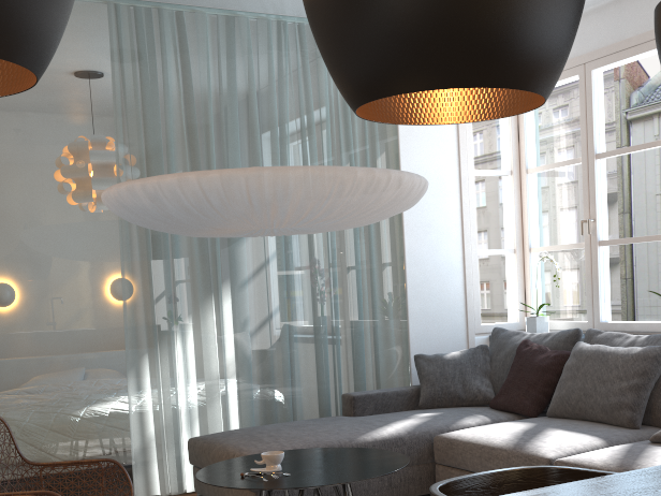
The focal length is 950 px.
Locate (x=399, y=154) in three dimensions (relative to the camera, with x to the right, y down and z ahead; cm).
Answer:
(44, -59, 613)

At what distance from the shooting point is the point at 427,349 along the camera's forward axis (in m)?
6.13

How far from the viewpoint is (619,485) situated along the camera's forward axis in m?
2.09

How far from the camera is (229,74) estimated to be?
18.6 feet

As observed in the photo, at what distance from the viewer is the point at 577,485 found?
2121 mm

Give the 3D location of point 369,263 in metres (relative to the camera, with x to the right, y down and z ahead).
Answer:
(0.25, 0.10, 5.98)

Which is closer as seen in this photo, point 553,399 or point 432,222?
point 553,399

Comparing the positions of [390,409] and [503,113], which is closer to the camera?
[503,113]

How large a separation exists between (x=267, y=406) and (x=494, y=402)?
4.42 feet

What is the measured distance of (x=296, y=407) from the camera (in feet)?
18.7

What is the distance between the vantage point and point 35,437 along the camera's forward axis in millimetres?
5048

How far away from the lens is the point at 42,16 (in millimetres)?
1054

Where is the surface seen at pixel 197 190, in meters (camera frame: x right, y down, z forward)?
(-0.51, -0.22, 3.80)

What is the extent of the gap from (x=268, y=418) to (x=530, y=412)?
5.21ft

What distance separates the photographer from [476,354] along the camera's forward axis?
18.6ft

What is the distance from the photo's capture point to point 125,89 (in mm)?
5399

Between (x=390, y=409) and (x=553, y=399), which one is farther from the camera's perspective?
(x=390, y=409)

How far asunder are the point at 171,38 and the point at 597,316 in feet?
9.82

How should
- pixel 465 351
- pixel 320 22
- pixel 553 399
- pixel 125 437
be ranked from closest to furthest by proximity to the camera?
1. pixel 320 22
2. pixel 553 399
3. pixel 125 437
4. pixel 465 351

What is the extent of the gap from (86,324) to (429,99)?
399 cm

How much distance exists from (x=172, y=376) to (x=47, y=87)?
1.65 meters

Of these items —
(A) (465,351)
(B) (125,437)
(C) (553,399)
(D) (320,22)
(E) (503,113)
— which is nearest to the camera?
(D) (320,22)

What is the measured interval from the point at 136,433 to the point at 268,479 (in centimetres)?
197
